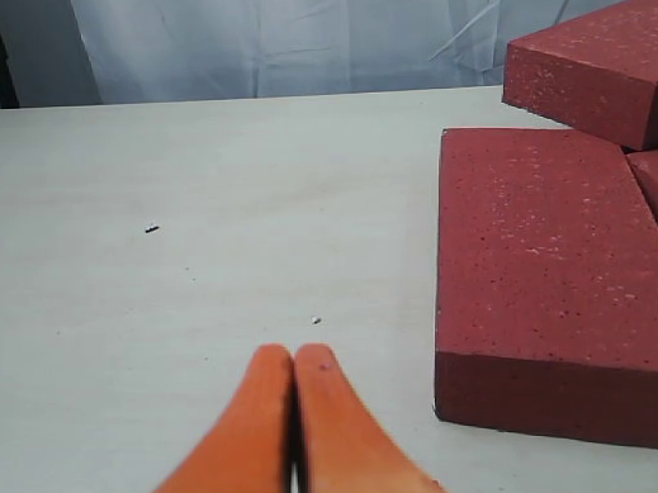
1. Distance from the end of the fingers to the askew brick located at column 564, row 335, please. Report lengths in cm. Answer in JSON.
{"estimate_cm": 21.7}
